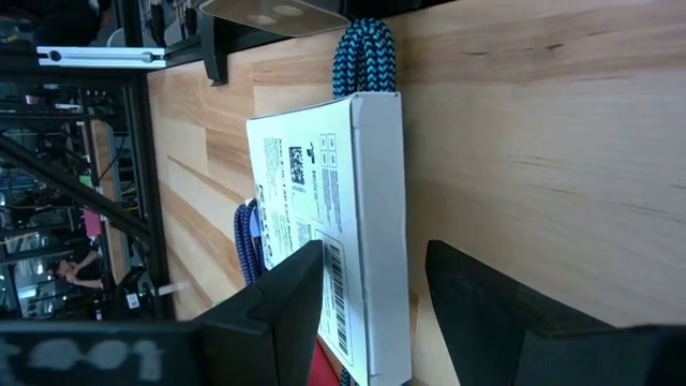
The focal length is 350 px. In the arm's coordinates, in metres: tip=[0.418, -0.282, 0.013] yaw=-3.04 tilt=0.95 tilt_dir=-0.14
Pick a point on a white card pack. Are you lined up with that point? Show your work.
White card pack: at (369, 321)
Where the gripper would land, going straight down: (377, 257)
Error right in the image ≈ 0.011 m, ignoring height (the point only appears left of the landing spot because of the viewpoint)
Error up in the image ≈ -0.013 m
Image right, in the arm's axes = (cos(yaw), sin(yaw)) = (cos(-3.04), sin(-3.04)) = (-0.995, -0.101)
Image up, in the arm's axes = (-sin(yaw), cos(yaw)) = (0.101, -0.995)
Move = error right × image right + error up × image up = 0.011 × (-0.995, -0.101) + (-0.013) × (0.101, -0.995) = (-0.012, 0.012) m
New position = tip + move = (0.418, -0.282) + (-0.012, 0.012) = (0.406, -0.270) m
Distance to move = √((-0.012)² + 0.012²) = 0.017 m
Lined up (within 0.02 m)? 0.017 < 0.02, so yes
